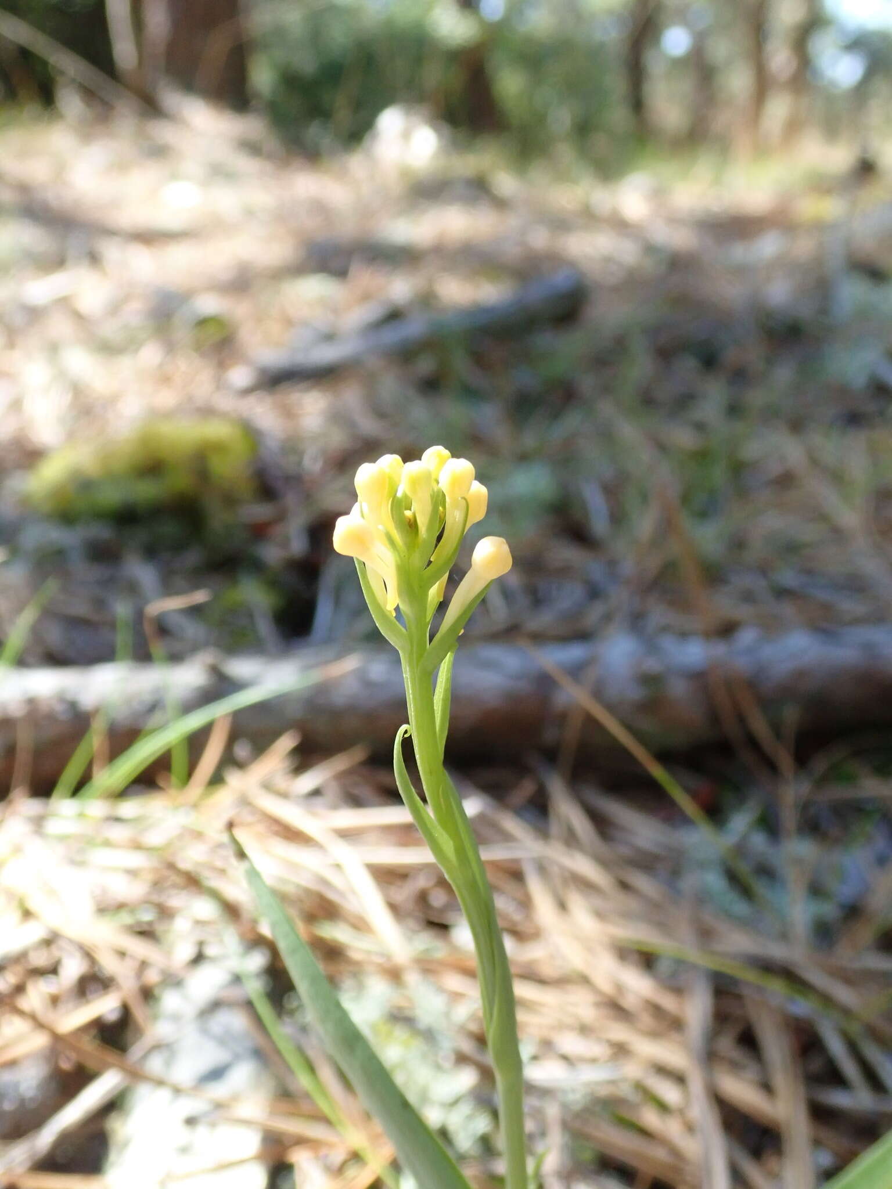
Operator: At what distance from the camera does the green moss appear?
Robot: ~0.942 m
Operator: Please, the length of the green moss?
Robot: ~0.170 m
